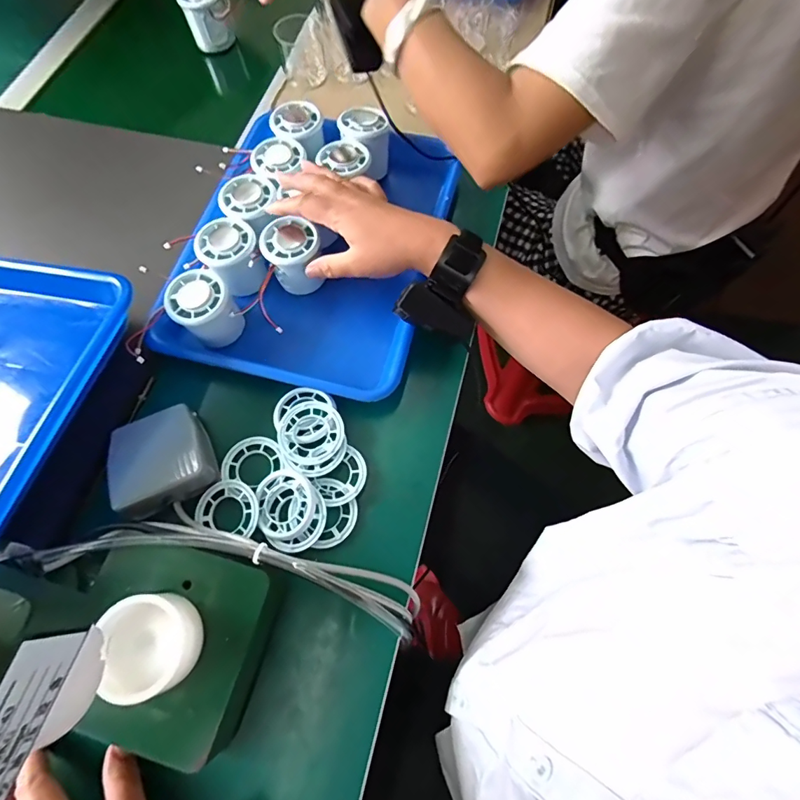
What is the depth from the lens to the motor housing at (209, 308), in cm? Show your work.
Edges: (179, 274), (228, 345)
Actual span across the line of sight: about 8.3 cm
Span in pixels = sqrt((228 - 179)^2 + (345 - 274)^2) = 86 px
Focal length: about 450 px
Depth = focal length * actual span / span in pixels = 450 * 8.3 / 86 = 43.4 cm
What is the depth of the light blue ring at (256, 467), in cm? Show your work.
Edges: (221, 464), (284, 464)
Actual span across the line of sight: about 5.6 cm
Span in pixels = 284 - 221 = 63 px
Depth = focal length * actual span / span in pixels = 450 * 5.6 / 63 = 40.0 cm
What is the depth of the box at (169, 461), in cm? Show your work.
Edges: (107, 485), (211, 441)
Actual span across the line of sight: about 9.8 cm
Span in pixels = sqrt((211 - 107)^2 + (485 - 441)^2) = 113 px
Depth = focal length * actual span / span in pixels = 450 * 9.8 / 113 = 39.0 cm
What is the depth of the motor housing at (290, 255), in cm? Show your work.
Edges: (294, 216), (294, 295)
Actual span across the line of sight: about 8.0 cm
Span in pixels = 295 - 216 = 79 px
Depth = focal length * actual span / span in pixels = 450 * 8.0 / 79 = 45.6 cm
